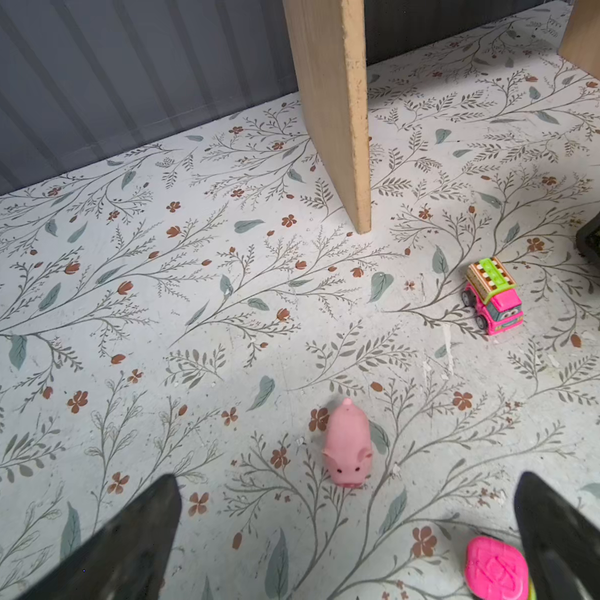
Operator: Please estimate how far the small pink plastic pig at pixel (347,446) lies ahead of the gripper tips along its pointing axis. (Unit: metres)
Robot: The remaining forward travel before the fingers are even with the small pink plastic pig at pixel (347,446) is 0.088 m.
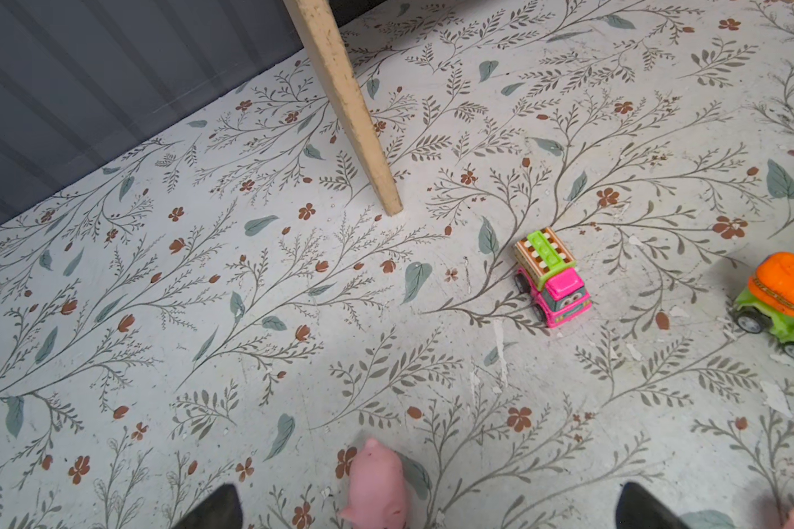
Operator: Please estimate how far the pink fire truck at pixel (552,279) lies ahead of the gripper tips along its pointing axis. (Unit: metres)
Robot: The remaining forward travel before the fingers are even with the pink fire truck at pixel (552,279) is 0.137 m.
